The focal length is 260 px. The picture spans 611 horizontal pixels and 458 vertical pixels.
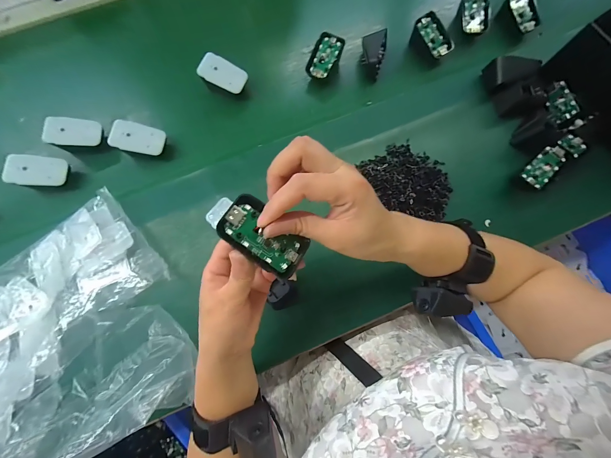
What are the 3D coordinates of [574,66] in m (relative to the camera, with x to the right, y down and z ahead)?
(0.393, -0.238, 0.377)

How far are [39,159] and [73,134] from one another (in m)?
0.056

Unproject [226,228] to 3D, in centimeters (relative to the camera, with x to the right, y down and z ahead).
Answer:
(-6.1, 0.0, 20.0)

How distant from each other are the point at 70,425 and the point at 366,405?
33.2cm

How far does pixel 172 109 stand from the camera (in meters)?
0.713

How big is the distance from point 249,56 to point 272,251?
691 millimetres

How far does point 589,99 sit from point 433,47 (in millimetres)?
240

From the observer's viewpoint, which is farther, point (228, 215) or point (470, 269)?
point (470, 269)

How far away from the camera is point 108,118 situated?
65.1 cm

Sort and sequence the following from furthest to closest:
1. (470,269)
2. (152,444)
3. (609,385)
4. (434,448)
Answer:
(152,444) > (470,269) > (434,448) > (609,385)

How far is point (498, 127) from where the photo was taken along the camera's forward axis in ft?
1.360

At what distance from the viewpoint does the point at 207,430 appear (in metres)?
0.240

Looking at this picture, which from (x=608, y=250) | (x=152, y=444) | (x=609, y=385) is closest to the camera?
(x=609, y=385)

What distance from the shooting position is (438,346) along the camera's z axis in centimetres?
33.4

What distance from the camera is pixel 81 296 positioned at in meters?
0.294

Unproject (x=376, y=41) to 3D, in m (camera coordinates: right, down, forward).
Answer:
(0.110, -0.289, 0.397)

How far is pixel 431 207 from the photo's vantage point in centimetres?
37.1

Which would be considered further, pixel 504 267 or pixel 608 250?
pixel 608 250

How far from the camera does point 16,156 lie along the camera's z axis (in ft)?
1.142

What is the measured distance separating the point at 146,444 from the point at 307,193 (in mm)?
583

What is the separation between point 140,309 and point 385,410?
306 mm

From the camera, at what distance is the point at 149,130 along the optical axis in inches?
14.89

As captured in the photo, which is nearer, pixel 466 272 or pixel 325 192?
pixel 325 192
